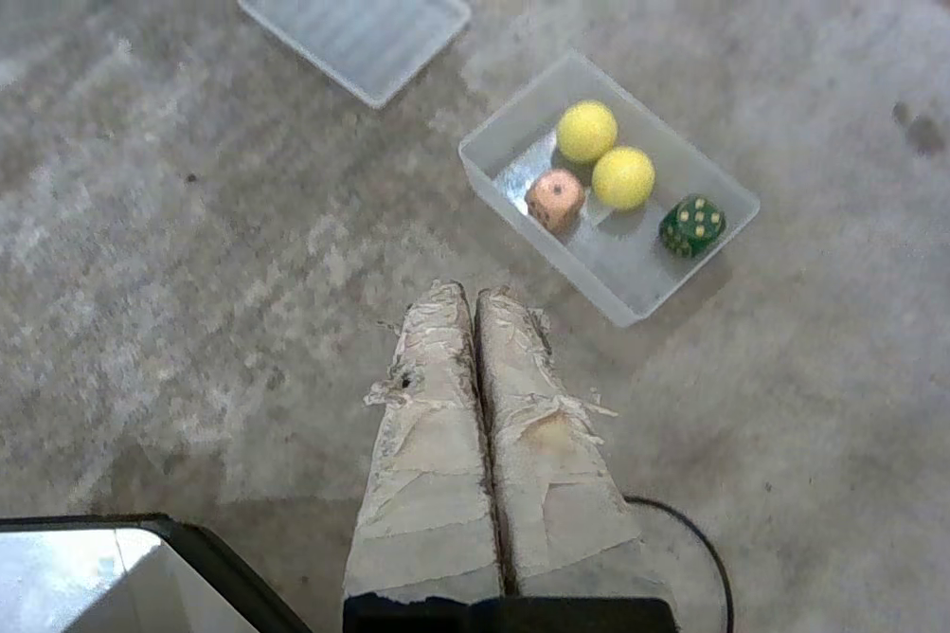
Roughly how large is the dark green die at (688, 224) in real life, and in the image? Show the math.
Physical size ≈ 5.8 cm
Endpoints: (672, 207), (711, 247)
Size in the image = √((711 - 672)² + (247 - 207)²) = 56 px
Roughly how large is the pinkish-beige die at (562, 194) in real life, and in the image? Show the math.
Physical size ≈ 6.0 cm
Endpoints: (539, 221), (576, 178)
Size in the image = √((576 - 539)² + (221 - 178)²) = 57 px
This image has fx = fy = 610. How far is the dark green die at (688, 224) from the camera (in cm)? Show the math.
Depth = focal length · physical size / size in the image = 610 · 5.8 / 56 = 63.2 cm
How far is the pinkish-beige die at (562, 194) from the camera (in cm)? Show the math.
Depth = focal length · physical size / size in the image = 610 · 6.0 / 57 = 64.2 cm
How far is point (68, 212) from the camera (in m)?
0.774
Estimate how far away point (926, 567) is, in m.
0.593
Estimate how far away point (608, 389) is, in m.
0.653
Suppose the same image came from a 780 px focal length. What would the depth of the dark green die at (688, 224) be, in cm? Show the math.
Depth = focal length · physical size / size in the image = 780 · 5.8 / 56 = 80.8 cm
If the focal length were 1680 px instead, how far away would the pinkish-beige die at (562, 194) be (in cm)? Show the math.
Depth = focal length · physical size / size in the image = 1680 · 6.0 / 57 = 176.8 cm
